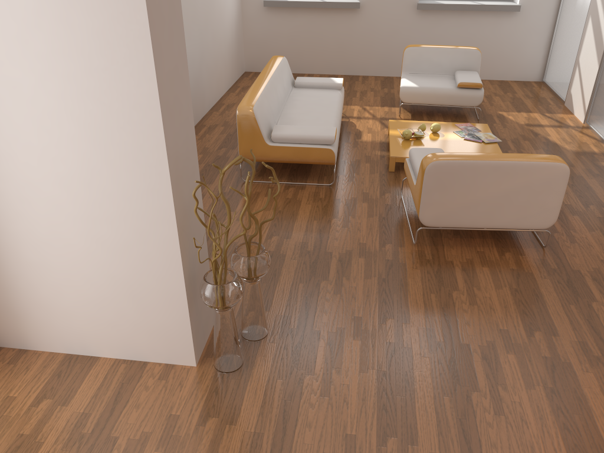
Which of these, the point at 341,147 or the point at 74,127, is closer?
the point at 74,127

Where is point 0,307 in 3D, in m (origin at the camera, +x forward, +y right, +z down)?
(2.62, -1.51, 0.41)

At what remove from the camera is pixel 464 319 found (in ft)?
9.70

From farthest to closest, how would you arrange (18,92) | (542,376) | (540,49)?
(540,49)
(542,376)
(18,92)

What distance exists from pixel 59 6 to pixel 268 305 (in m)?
1.86

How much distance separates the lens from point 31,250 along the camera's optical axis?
2406 mm

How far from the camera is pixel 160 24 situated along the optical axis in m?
1.92

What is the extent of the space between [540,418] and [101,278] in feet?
6.92

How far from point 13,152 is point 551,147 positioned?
482 cm

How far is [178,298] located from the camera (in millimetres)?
2431

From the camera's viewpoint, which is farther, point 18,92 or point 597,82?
point 597,82

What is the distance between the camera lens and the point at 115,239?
91.0 inches

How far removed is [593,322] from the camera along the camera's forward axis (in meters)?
2.94

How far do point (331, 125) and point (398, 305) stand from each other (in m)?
2.16

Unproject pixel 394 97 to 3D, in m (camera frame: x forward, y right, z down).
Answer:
(6.73, 1.19, -1.66)

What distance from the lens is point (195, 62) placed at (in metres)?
5.65

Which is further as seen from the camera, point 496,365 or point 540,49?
point 540,49

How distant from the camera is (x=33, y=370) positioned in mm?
2620

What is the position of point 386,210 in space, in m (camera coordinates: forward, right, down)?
(4.07, 0.66, -0.12)

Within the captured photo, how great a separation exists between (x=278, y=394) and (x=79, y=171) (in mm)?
1346

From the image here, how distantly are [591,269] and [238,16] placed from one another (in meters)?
5.73

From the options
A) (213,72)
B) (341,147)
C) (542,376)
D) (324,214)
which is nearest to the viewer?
(542,376)

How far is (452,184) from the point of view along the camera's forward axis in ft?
11.0
